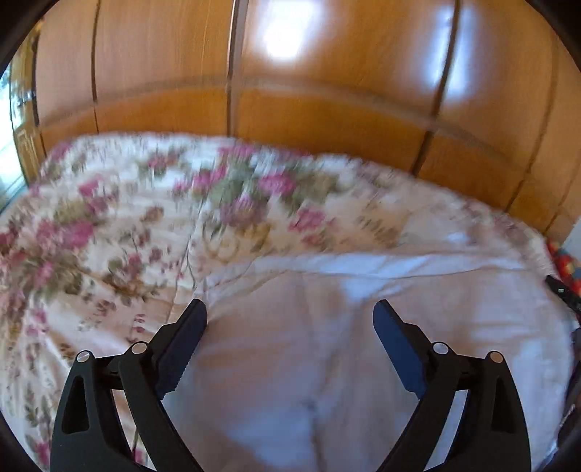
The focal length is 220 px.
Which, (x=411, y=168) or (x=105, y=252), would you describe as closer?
(x=105, y=252)

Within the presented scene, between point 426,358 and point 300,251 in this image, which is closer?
point 426,358

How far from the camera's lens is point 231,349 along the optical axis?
0.110m

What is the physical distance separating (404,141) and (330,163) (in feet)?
0.587

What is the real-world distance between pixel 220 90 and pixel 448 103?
0.449 m

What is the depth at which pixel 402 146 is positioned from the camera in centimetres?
38.6

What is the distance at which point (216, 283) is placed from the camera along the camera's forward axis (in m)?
0.139

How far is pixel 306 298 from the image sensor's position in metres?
0.139

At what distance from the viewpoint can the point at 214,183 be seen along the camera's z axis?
0.299 metres

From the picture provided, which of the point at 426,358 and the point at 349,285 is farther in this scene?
the point at 349,285

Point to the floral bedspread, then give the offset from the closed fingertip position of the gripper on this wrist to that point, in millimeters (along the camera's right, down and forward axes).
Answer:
(109, 236), offset (-223, -42, 81)

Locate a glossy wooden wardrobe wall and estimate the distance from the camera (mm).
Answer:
(291, 91), 339 mm

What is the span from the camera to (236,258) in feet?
0.720

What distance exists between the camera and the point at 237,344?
11.2 cm

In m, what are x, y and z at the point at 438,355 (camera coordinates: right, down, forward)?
(0.056, 0.043, 0.064)

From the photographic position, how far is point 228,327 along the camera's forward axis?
118 millimetres

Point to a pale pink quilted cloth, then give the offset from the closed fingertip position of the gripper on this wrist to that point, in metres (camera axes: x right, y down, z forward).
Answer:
[327,356], offset (0.021, 0.029, -0.016)

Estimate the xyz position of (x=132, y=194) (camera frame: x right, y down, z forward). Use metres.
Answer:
(-0.232, -0.071, 0.267)

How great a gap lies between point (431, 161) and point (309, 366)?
47.9cm

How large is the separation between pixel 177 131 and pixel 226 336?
0.449 m
